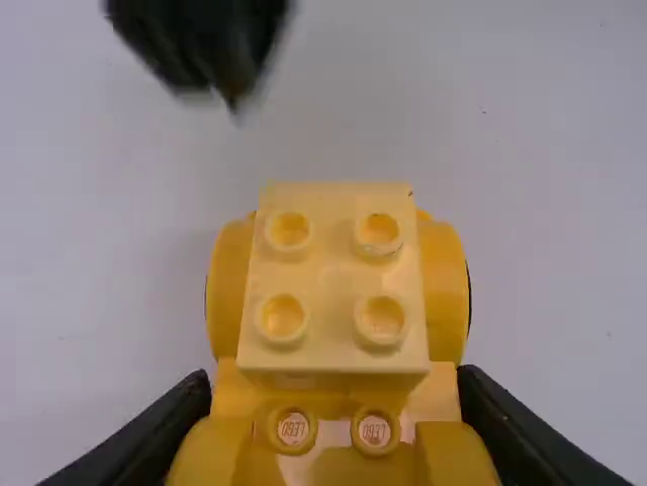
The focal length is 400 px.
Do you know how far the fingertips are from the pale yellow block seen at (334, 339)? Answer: 30mm
